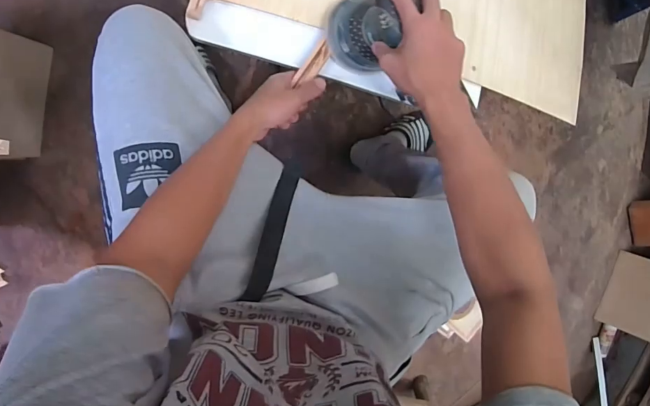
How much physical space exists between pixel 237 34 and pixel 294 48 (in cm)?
8.6

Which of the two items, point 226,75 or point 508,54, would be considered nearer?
point 508,54

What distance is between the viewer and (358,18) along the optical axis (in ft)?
1.738

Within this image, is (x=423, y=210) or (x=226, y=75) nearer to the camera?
(x=423, y=210)

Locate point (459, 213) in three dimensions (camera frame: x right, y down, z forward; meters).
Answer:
(0.141, 0.014, 0.436)

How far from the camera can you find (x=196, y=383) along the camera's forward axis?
0.282 m

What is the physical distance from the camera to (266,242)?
48.7 cm

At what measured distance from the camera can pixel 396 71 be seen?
0.458 meters

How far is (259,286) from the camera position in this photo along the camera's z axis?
46.0 cm

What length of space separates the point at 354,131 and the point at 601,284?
1.301 metres

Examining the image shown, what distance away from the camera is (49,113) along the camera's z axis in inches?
35.45

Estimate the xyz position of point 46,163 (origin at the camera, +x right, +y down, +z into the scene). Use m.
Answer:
(-0.682, -0.076, 0.892)

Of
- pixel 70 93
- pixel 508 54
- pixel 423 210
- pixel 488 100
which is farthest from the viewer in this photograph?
pixel 488 100

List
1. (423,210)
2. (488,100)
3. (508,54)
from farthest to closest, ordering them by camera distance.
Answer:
1. (488,100)
2. (508,54)
3. (423,210)

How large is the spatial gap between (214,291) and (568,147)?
133.9cm

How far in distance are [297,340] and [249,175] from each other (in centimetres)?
21.5

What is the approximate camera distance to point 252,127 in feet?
1.676

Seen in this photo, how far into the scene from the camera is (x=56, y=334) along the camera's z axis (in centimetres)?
23.9

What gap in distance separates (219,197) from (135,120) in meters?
0.135

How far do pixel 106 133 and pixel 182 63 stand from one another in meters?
0.128

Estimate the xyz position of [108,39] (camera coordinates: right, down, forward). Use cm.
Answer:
(-27.2, -20.1, 46.1)

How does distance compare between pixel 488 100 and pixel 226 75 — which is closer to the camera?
pixel 226 75

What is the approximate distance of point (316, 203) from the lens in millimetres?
544
